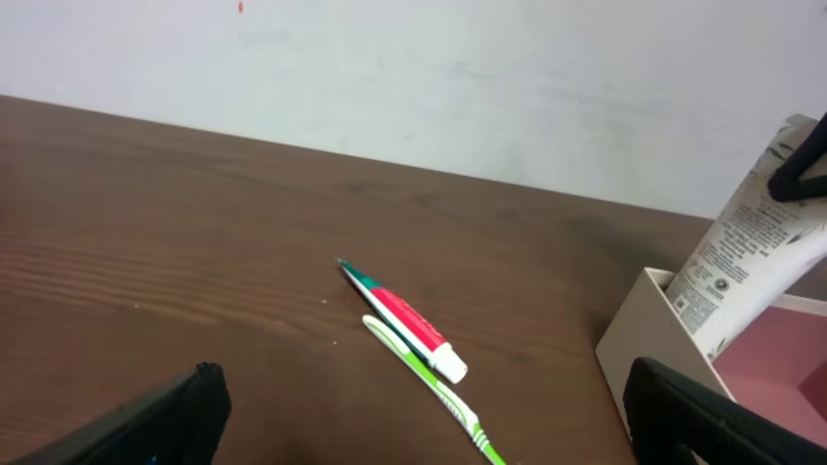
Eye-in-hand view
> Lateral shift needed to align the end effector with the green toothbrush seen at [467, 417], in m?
0.03 metres right
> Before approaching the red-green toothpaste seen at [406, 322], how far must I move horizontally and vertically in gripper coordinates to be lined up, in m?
0.01 metres left / 0.13 metres down
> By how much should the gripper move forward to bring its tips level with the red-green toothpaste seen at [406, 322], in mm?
Approximately 188 millimetres
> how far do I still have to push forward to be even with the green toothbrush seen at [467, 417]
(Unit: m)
Approximately 0.12 metres
